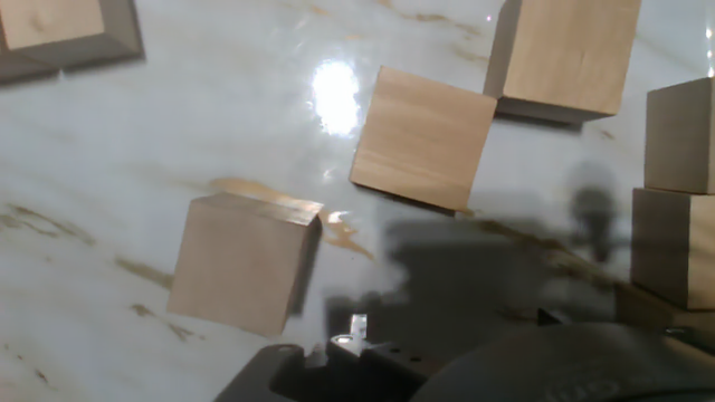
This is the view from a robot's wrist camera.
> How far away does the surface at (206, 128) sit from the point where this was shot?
30.4 centimeters
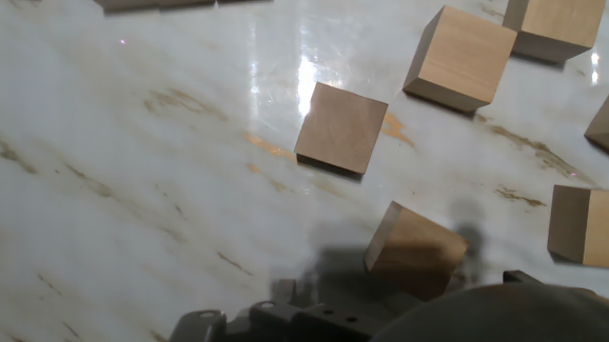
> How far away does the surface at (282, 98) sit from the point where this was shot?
42.6 centimeters
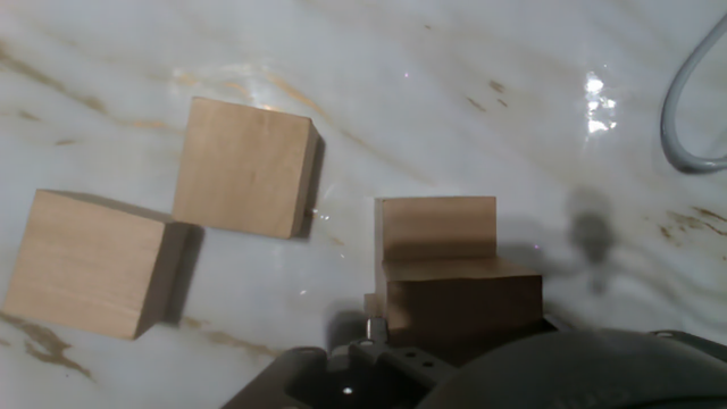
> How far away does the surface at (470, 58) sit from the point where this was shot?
31.5 centimeters
